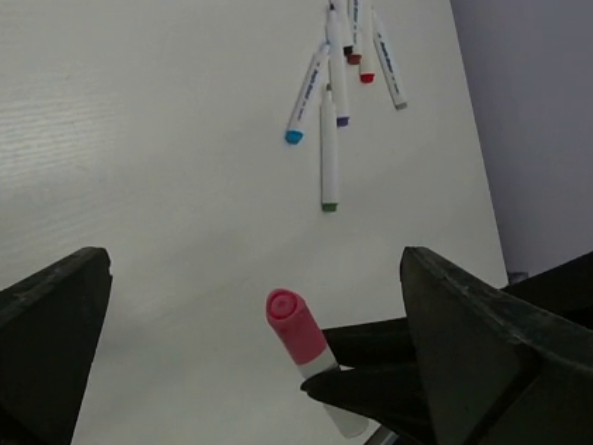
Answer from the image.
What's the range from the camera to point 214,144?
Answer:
Approximately 0.38 m.
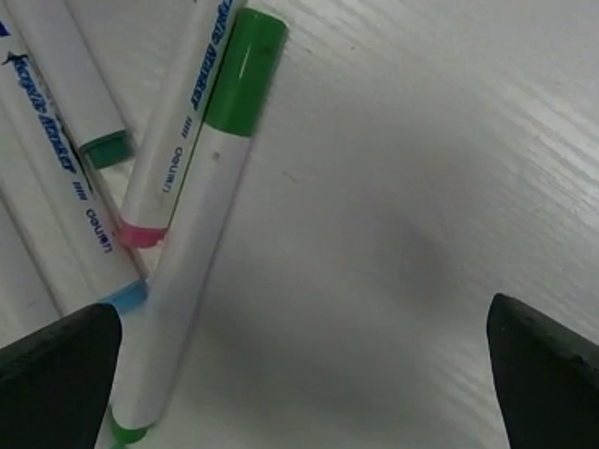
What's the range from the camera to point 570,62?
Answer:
Approximately 0.16 m.
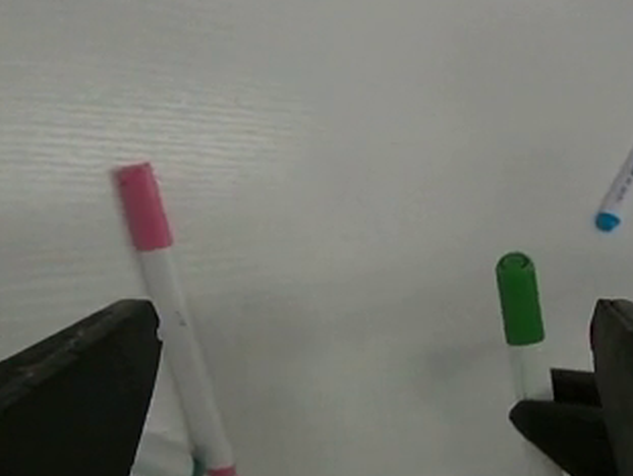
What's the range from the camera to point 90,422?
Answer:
Approximately 0.12 m.
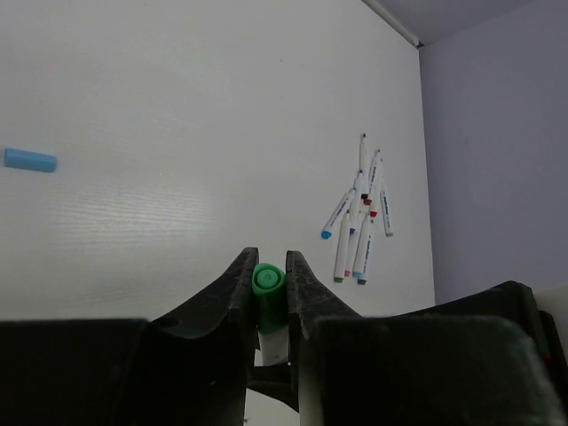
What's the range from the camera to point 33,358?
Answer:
Approximately 0.03 m.
